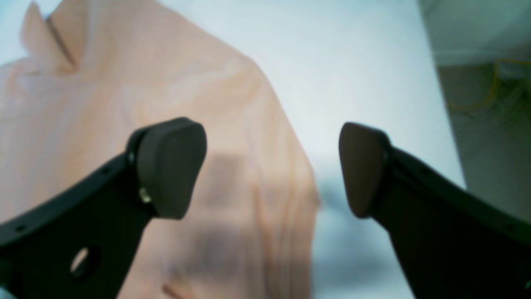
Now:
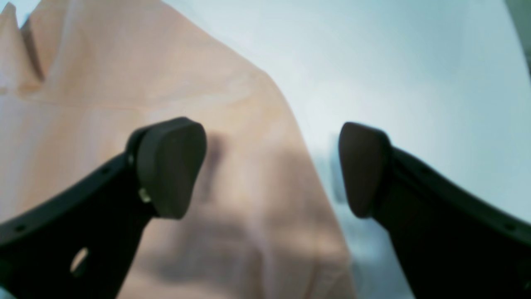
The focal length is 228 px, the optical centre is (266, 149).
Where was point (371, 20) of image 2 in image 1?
[339, 35]
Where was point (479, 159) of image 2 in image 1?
[405, 126]
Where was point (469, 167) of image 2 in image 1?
[399, 131]
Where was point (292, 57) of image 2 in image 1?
[284, 58]
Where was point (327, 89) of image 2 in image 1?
[309, 80]
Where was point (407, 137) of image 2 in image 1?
[361, 112]
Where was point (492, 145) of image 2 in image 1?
[413, 117]
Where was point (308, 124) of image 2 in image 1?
[296, 104]
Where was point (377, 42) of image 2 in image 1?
[342, 50]
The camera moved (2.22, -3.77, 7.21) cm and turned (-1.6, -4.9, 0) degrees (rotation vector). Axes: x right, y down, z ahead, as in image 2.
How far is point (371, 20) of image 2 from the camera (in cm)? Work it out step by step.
Match in image 1: (339, 35)
Lens distortion: small
With the camera's turn undone = (339, 35) rotated by (1.6, 4.9, 0) degrees = (362, 23)
Parallax in x = 362 - 371 = -9 px, too small to triangulate
Estimated depth: about 18.6 cm
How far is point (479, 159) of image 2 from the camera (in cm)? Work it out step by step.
Match in image 1: (405, 126)
Lens distortion: small
With the camera's turn undone = (405, 126) rotated by (1.6, 4.9, 0) degrees = (434, 118)
Parallax in x = 434 - 479 = -45 px
Pixels from centre = 434 - 266 = 168 px
Depth = (focal length * move right - pixels from centre * move ahead) / parallax = (228 * 2.22 - 168 * 7.21) / (-45) = (506.16 - 1211.28) / (-45) = -705.12 / (-45) = 15.7 cm
